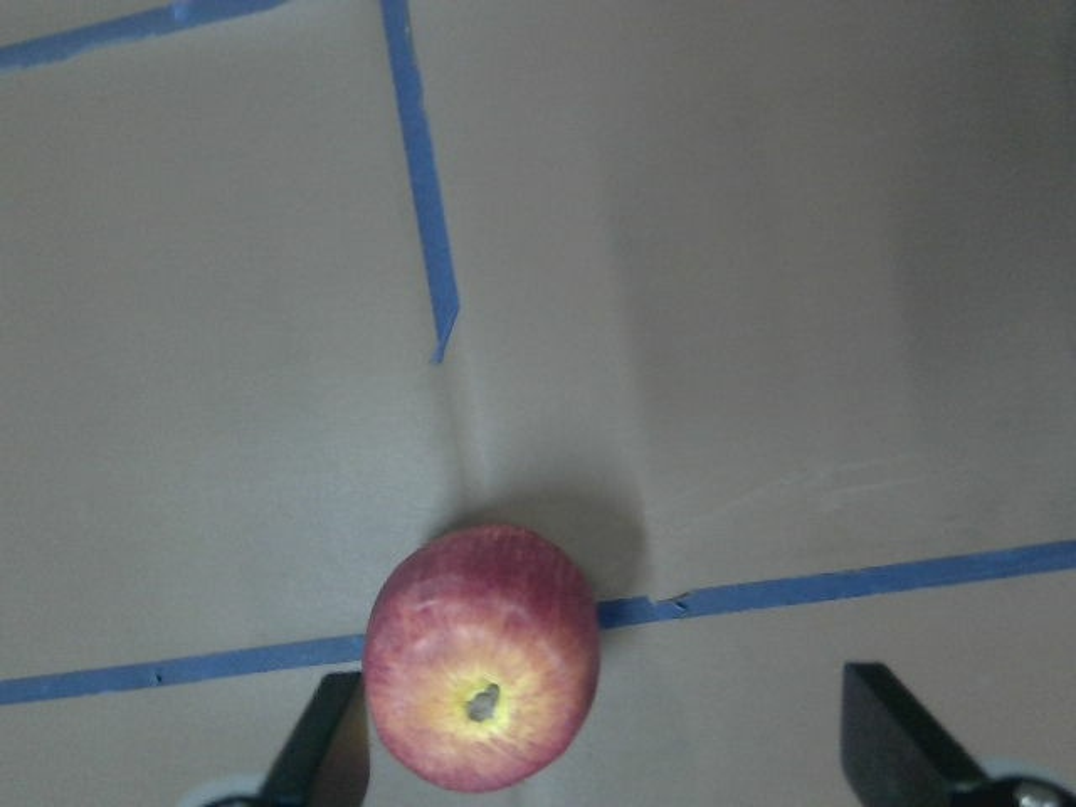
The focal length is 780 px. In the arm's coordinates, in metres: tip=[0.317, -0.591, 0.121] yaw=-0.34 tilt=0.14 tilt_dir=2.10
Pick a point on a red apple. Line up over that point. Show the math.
Red apple: pixel (479, 656)
Going straight down, the gripper lands at: (611, 556)
Offset right in the picture ≈ -0.036 m
Offset up in the picture ≈ -0.017 m
Picture right, in the arm's axes = (cos(yaw), sin(yaw)) = (cos(-0.34), sin(-0.34)) = (0.943, -0.333)
Picture up, in the arm's axes = (-sin(yaw), cos(yaw)) = (0.333, 0.943)
Move = offset right × picture right + offset up × picture up = -0.036 × (0.943, -0.333) + (-0.017) × (0.333, 0.943) = (-0.040, -0.004) m
Goal = tip + move = (0.317, -0.591) + (-0.040, -0.004) = (0.277, -0.595) m
Length of the move = √((-0.040)² + (-0.004)²) = 0.040 m
Lined up before the move (within 0.02 m)? 0.040 ≥ 0.02, so no
